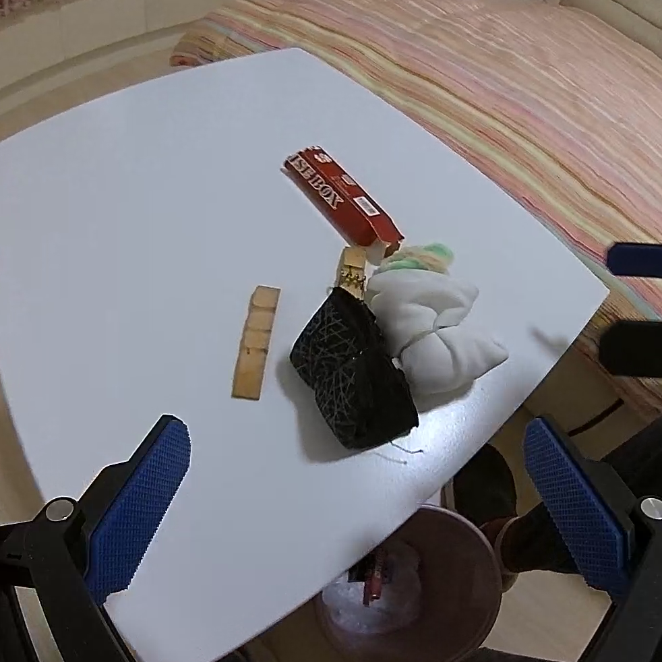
For this image, determine the depth of the striped bed at (554, 87). Measure in centimetres. Reply in plain English.
Answer: Relative to the camera, the striped bed at (554, 87) sits at a depth of 68.4 cm.
In the real world, how wide is the long red box at (342, 195) (centimetres)? Reply in plain English.
Answer: A grasp on the long red box at (342, 195) requires a jaw opening of about 2.7 cm.
Teleop here, how wide is the black cloth pouch at (355, 374) so I can set the jaws (centimetres)? Reply in plain English.
Answer: From the image, the width of the black cloth pouch at (355, 374) is estimated at 3.3 cm.
For the log: distance between the purple trash bin at (412, 586) and the white table at (116, 229) (centimetres)? Reply in plain English.
Answer: The white table at (116, 229) lies at a distance from the purple trash bin at (412, 586) of about 58.0 cm.
Which one is closer up, the white table at (116, 229) or the purple trash bin at (412, 586)? Reply in plain English.
Answer: Of the white table at (116, 229) and the purple trash bin at (412, 586), the one in front from the camera's view is the white table.
Length of the straight line joining the green-white crumpled ball at (423, 256) and the striped bed at (554, 87) (centimetres)? Reply in plain English.
Answer: The green-white crumpled ball at (423, 256) and the striped bed at (554, 87) sit about 73.3 cm from each other.
Which of these is closer to the viewer: the long red box at (342, 195) or the black cloth pouch at (355, 374)? Reply in plain English.
Answer: From the camera's viewpoint, the closer of the long red box at (342, 195) and the black cloth pouch at (355, 374) is the black cloth pouch.
